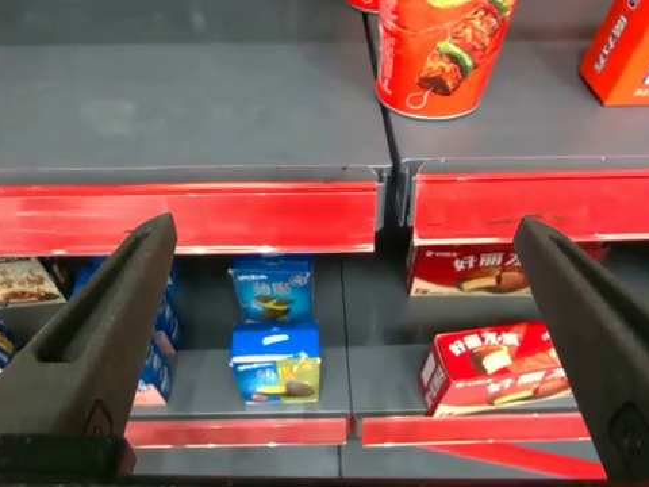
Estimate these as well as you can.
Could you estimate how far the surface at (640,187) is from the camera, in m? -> 0.23 metres from the camera.
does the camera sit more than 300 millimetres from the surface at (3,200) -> No
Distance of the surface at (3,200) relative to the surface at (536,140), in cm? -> roughly 29 centimetres
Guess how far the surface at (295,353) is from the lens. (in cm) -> That's 45 centimetres.
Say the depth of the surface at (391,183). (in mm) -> It's about 244 millimetres away.
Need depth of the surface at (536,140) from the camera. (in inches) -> Around 10 inches.
